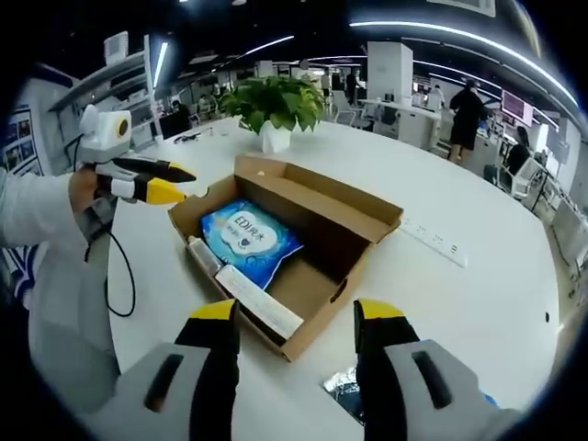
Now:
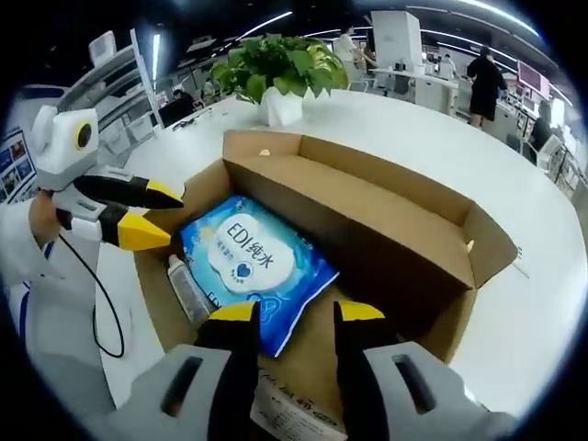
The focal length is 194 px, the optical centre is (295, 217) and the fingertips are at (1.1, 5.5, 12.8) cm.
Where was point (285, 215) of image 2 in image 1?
[271, 212]
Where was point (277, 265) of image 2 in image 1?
[266, 240]
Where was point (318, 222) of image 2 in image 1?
[292, 215]
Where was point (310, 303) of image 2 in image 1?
[284, 260]
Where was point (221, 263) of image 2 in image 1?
[230, 238]
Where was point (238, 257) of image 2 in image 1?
[242, 235]
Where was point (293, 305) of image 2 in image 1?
[275, 262]
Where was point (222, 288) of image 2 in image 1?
[230, 252]
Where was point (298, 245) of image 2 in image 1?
[279, 229]
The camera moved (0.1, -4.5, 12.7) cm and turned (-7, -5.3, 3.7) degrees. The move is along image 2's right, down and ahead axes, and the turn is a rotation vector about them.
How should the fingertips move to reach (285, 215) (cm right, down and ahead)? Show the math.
Match in image 1: (271, 212)
Lens distortion: small
Without the rotation = (271, 212) rotated by (7, 5.3, -3.7) degrees = (288, 189)
Disparity in y = 189 − 215 = -26 px
Pixels from centre = 189 − 217 = -28 px
Depth = (focal length × move down − pixels from centre × move ahead) ÷ disparity = (194 × (-4.5) − (-28) × 12.7) ÷ (-26) = (-873 − (-355.6)) ÷ (-26) = -517.4 ÷ (-26) = 19.9 cm
Right of the camera = (x − centre x) × depth ÷ focal length = (285 − 295) × 19.9 ÷ 194 = -1.0 cm
Down from the camera = (y − centre y) × depth ÷ focal length = (215 − 217) × 19.9 ÷ 194 = -0.2 cm
Offset = (right, down, depth) − fingertips = (-1.0, -0.2, 19.9) − (1.1, 5.5, 12.8) = (-2.1, -5.7, 7.1) cm
Between the fingers? no
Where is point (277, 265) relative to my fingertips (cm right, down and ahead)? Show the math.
Match in image 1: (266, 240)
Lens distortion: small
Without the rotation = (266, 240) rotated by (7, 5.3, -3.7) degrees = (285, 217)
Disparity in y = 217 − 265 = -48 px
Pixels from centre = 217 − 217 = 0 px
Depth = (focal length × move down − pixels from centre × move ahead) ÷ disparity = (194 × (-4.5) − 0 × 12.7) ÷ (-48) = (-873 − 0) ÷ (-48) = -873 ÷ (-48) = 18.2 cm
Right of the camera ≈ -1.7 cm
Down from the camera ≈ 4.7 cm
Offset = (right, down, depth) − fingertips = (-1.7, 4.7, 18.2) − (1.1, 5.5, 12.8) = (-2.8, -0.8, 5.4) cm
Between the fingers? no
